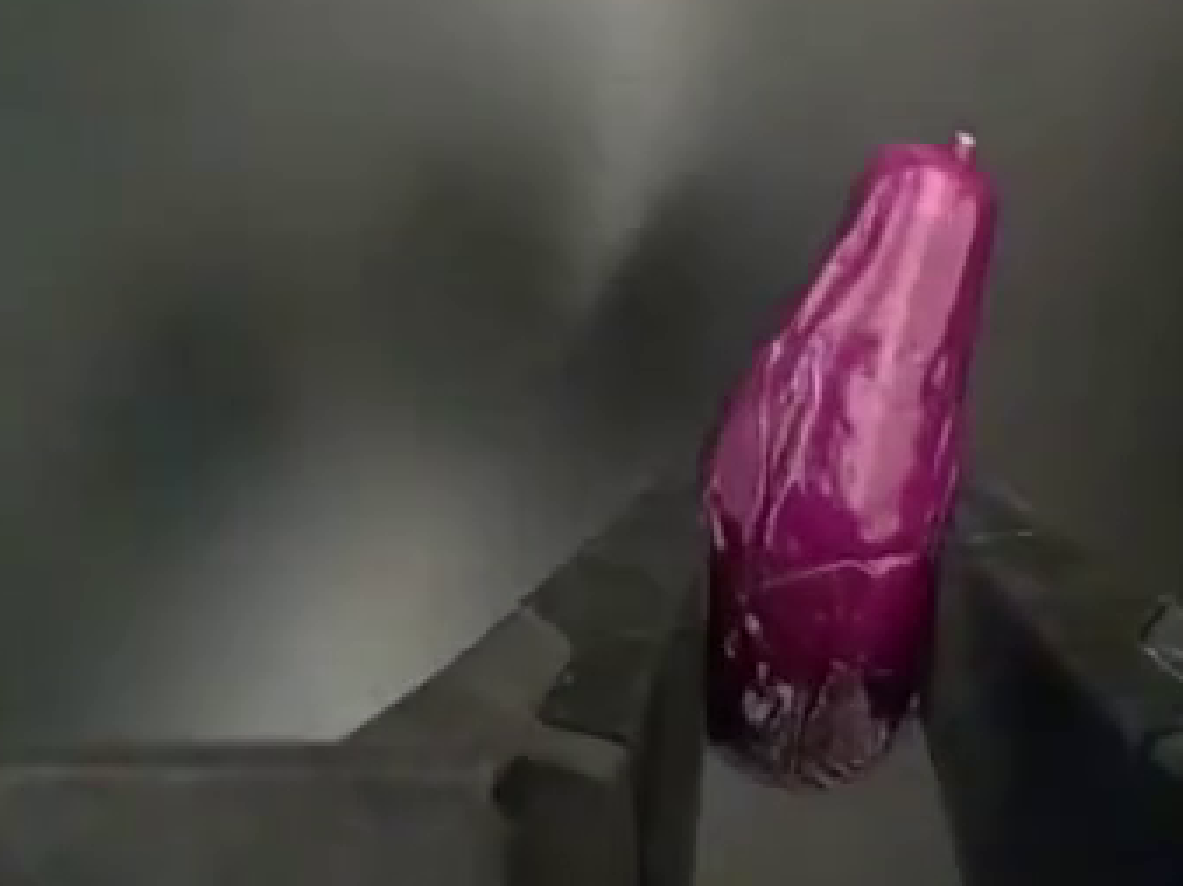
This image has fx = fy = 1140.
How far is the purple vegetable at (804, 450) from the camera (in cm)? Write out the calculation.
True size ≈ 1.9 cm
Edges: (718, 438), (957, 472)
Size in pixels = √((957 − 718)² + (472 − 438)²) = 241 px
Distance from the camera = focal length × true size / size in pixels = 1140 × 1.9 / 241 = 9.0 cm
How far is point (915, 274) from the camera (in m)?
0.086
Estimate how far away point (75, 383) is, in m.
0.143
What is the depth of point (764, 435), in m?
0.089
